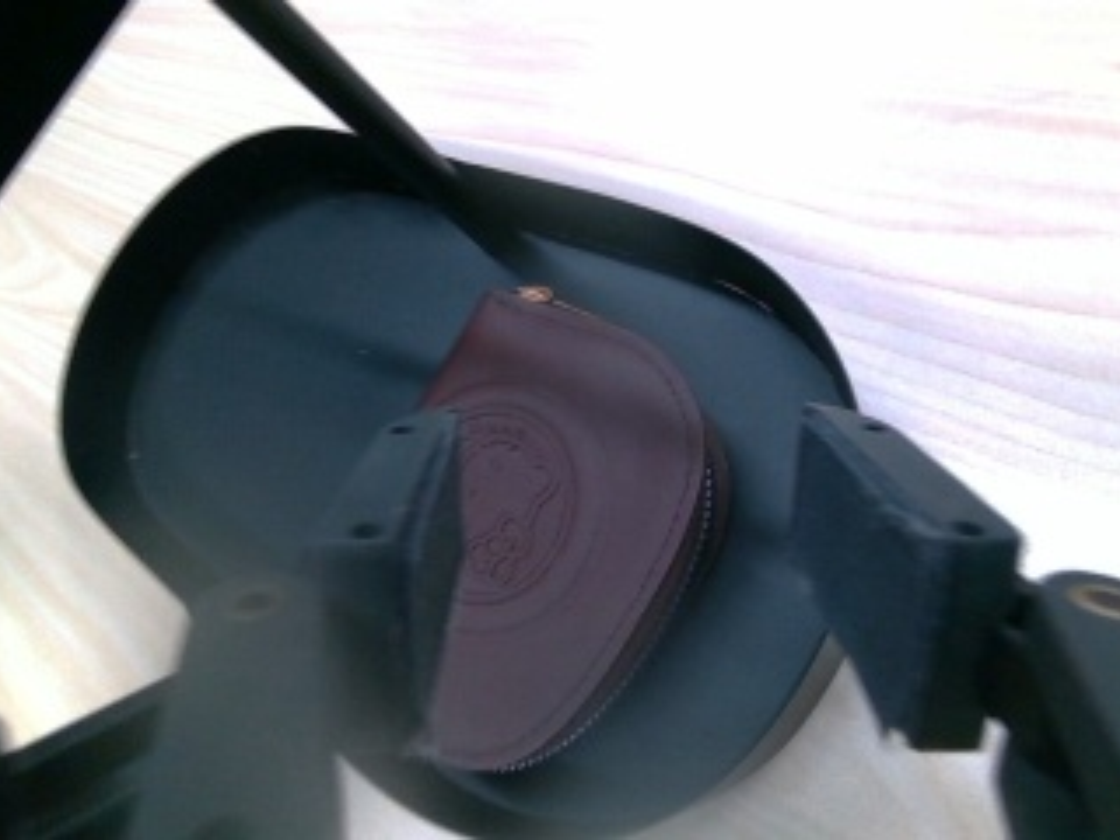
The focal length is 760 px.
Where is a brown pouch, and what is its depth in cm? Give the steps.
Location: (593, 456)
Opposite edges: (575, 309), (575, 736)
Size in the image = 736 - 309 = 427 px
Physical size ≈ 9.7 cm
Depth = focal length * physical size / size in the image = 760 * 9.7 / 427 = 17.3 cm
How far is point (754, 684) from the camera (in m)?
0.168
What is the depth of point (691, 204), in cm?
22.5
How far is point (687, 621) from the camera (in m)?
0.180
